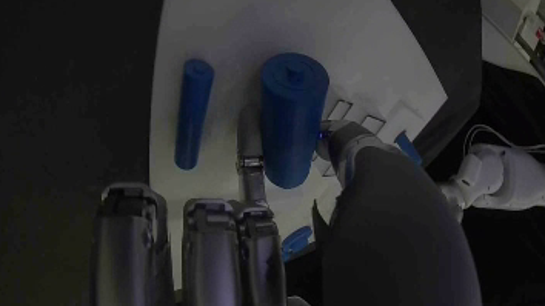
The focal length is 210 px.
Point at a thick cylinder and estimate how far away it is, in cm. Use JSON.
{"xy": [197, 73], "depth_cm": 8.1}
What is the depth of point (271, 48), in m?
0.101
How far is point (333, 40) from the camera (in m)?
0.112
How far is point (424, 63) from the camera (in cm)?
16.9
